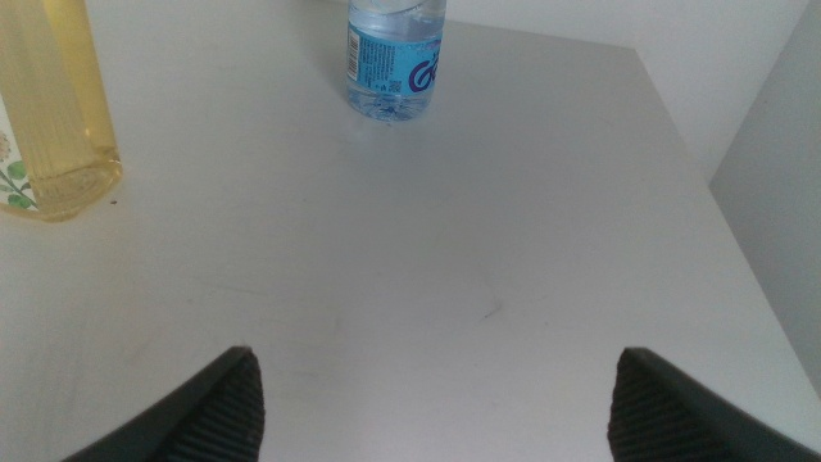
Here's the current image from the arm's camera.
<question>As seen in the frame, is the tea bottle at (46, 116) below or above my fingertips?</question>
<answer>Above.</answer>
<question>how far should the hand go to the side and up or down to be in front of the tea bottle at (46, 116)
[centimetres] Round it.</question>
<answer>Left 18 centimetres; up 3 centimetres.</answer>
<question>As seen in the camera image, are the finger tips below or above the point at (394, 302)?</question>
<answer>Below.</answer>
